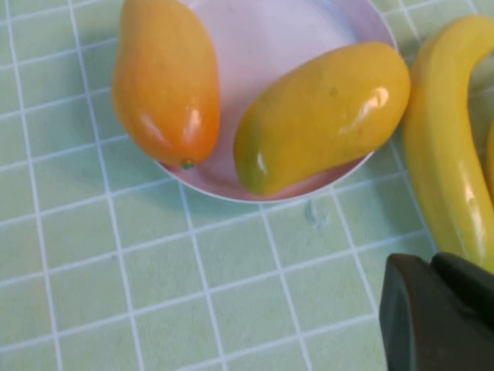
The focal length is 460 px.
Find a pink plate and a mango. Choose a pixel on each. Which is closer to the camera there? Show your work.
Pink plate: pixel (263, 38), depth: about 33.9 cm
Mango: pixel (336, 107), depth: about 25.9 cm
Comparison: 25.9 < 33.9
Closer to the camera: mango
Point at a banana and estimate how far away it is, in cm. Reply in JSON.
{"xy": [446, 177], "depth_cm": 26.9}
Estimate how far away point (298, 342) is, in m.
0.276
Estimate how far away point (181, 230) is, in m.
0.301
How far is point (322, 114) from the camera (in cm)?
25.9
